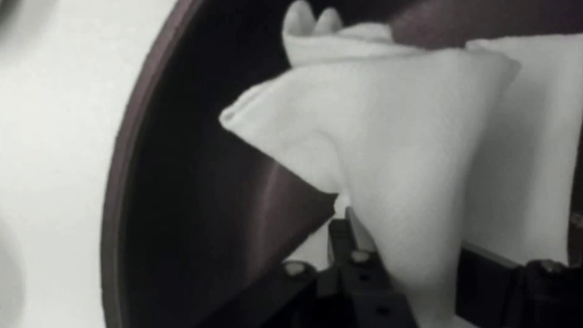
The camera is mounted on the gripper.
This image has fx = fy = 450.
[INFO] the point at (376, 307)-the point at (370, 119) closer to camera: the point at (376, 307)
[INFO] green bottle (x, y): not in the image
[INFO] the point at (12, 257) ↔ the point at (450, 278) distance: 22.8 centimetres
